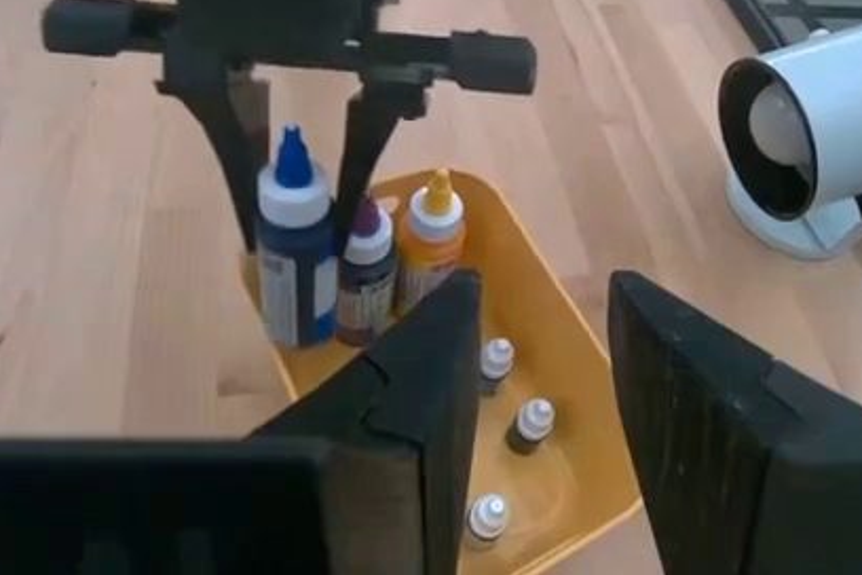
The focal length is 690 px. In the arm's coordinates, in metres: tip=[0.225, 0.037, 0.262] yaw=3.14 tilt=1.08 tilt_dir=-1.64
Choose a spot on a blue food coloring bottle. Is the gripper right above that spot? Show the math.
Blue food coloring bottle: at (294, 250)
Spot straight below the gripper: below the image
Gap right in the image ≈ -0.070 m
Gap up in the image ≈ 0.109 m
Image right, in the arm's axes = (cos(yaw), sin(yaw)) = (cos(3.14), sin(3.14)) = (-1.000, 0.002)
Image up, in the arm's axes = (-sin(yaw), cos(yaw)) = (-0.002, -1.000)
Move = gap right × image right + gap up × image up = -0.070 × (-1.000, 0.002) + 0.109 × (-0.002, -1.000) = (0.070, -0.109) m
Goal = tip + move = (0.225, 0.037) + (0.070, -0.109) = (0.295, -0.072) m
Length of the move = √(0.070² + (-0.109)²) = 0.130 m
Lined up (within 0.02 m)? 0.130 ≥ 0.02, so no
